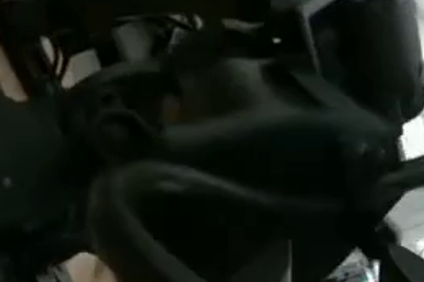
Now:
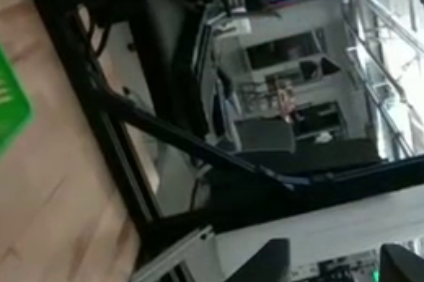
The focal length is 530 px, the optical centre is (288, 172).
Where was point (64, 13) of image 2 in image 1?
[27, 46]
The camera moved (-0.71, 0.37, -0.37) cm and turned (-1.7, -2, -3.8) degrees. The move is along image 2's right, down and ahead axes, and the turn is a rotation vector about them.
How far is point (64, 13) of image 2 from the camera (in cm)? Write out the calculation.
Match in image 1: (27, 46)
Lens distortion: small
Without the rotation = (27, 46) rotated by (1.7, 2, 3.8) degrees = (57, 15)
Disparity in x = 57 - 64 = -7 px, too small to triangulate
Estimated depth: about 71.9 cm
